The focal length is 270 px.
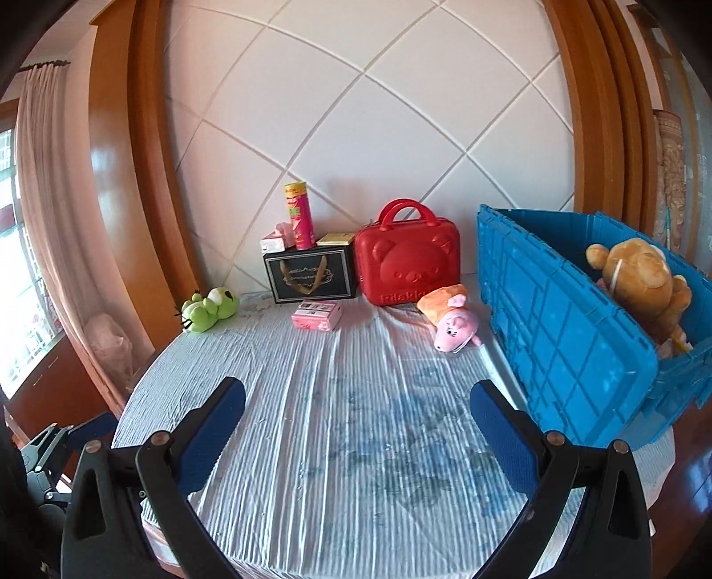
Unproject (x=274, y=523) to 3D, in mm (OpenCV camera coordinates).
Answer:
(-120, 332, 297)

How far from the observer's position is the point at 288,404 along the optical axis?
519 mm

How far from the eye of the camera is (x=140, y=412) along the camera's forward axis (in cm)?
50.2

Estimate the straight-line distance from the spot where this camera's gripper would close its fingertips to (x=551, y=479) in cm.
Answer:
9.8

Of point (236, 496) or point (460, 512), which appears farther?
point (236, 496)

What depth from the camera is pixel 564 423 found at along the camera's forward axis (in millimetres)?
251

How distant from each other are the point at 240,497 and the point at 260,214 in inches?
32.66

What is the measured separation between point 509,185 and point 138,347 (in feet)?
6.355

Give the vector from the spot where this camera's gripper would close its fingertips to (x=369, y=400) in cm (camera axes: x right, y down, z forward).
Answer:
(2.9, 15.4, 37.7)

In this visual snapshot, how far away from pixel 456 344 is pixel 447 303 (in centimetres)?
10.1

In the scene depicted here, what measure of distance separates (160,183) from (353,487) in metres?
1.029

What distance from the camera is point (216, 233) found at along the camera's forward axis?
0.906 meters

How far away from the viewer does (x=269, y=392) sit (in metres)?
0.554

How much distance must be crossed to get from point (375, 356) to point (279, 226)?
0.482m

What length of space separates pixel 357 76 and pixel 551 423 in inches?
38.00

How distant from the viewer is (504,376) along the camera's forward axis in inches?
19.08

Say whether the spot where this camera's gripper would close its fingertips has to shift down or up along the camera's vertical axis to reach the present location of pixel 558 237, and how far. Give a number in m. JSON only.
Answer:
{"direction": "up", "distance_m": 0.207}

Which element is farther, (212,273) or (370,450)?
(212,273)

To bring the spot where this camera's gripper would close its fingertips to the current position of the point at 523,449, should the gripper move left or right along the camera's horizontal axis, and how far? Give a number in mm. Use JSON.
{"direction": "right", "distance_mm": 52}

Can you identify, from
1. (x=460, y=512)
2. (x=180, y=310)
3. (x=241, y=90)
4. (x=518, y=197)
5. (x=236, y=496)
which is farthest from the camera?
(x=180, y=310)

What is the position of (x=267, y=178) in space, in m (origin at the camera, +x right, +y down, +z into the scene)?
(-0.285, -0.405, 0.806)

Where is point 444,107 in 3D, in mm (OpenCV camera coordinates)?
(279, -602, 659)

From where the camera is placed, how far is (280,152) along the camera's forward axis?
763 millimetres

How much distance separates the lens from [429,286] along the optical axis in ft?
2.386

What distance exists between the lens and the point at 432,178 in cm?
78.0

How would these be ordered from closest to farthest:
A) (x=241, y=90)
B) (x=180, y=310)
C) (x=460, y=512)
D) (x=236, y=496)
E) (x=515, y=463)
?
(x=515, y=463), (x=460, y=512), (x=236, y=496), (x=241, y=90), (x=180, y=310)
